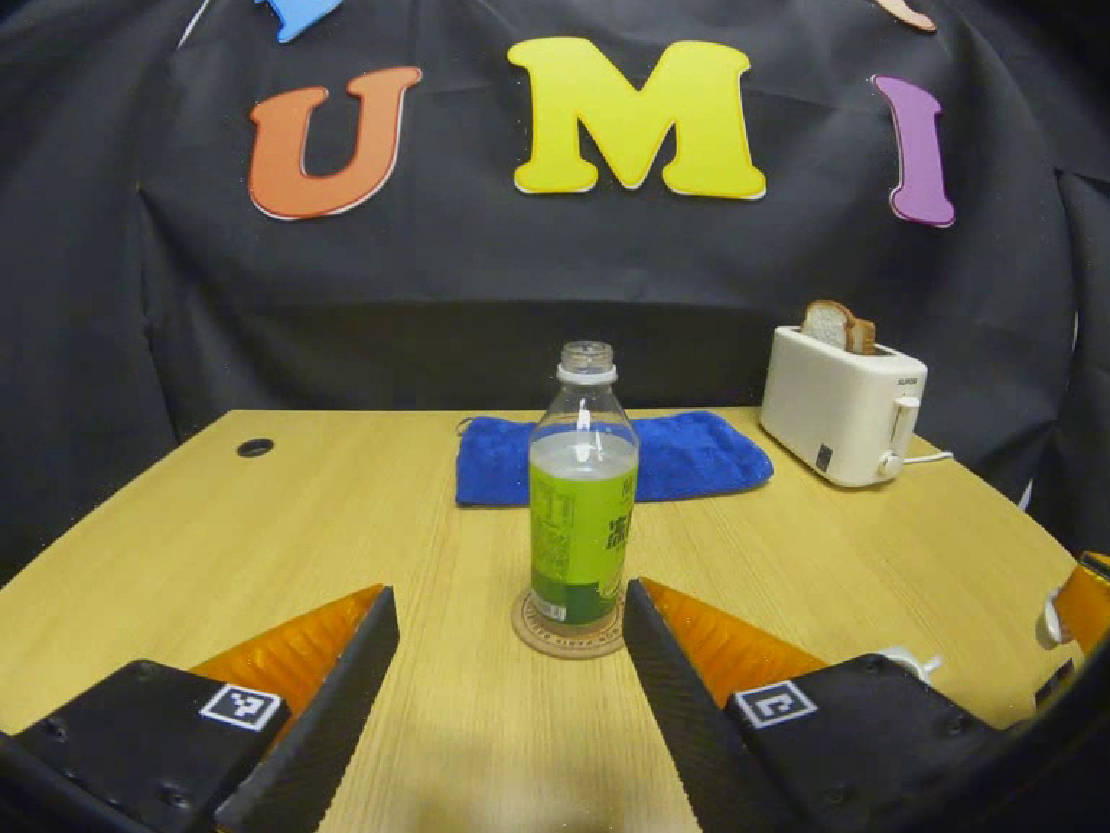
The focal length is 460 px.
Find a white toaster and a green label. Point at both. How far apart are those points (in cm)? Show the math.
White toaster: pixel (837, 413), depth ≈ 39.6 cm
Green label: pixel (582, 507), depth ≈ 21.2 cm
Gap across the image ≈ 31.3 cm
Depth gap = 39.6 - 21.2 = 18.4 cm
Total distance = √(gap across the image² + depth gap²) = √(31.3² + 18.4²) = 36.3 cm
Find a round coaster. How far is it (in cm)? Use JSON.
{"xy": [575, 644], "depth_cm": 24.8}
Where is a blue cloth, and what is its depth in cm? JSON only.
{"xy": [703, 459], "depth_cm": 44.9}
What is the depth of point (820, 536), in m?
0.332
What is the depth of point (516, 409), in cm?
65.9
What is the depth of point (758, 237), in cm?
51.8
